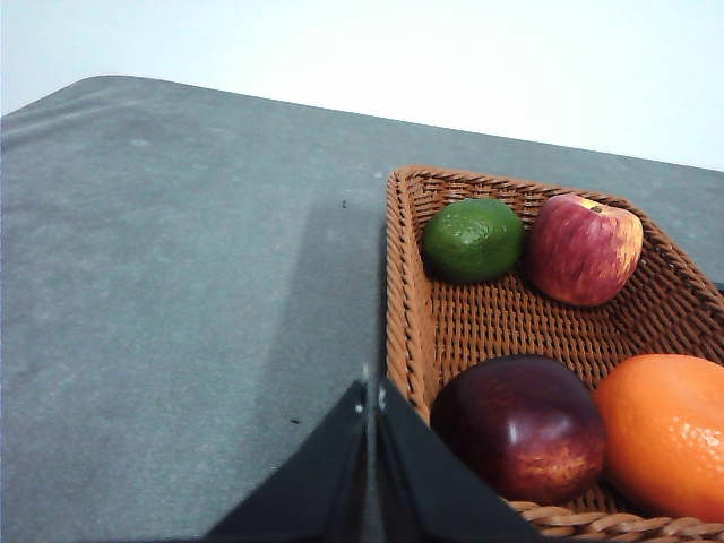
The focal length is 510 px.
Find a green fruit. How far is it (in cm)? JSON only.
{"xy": [473, 236], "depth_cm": 33.3}
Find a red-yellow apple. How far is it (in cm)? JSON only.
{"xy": [584, 246], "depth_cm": 32.6}
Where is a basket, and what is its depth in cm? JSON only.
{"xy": [446, 327], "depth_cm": 32.1}
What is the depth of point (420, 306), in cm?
27.3
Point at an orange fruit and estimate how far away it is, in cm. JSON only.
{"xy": [660, 402], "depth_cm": 21.2}
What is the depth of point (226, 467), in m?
0.231
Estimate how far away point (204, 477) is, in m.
0.225
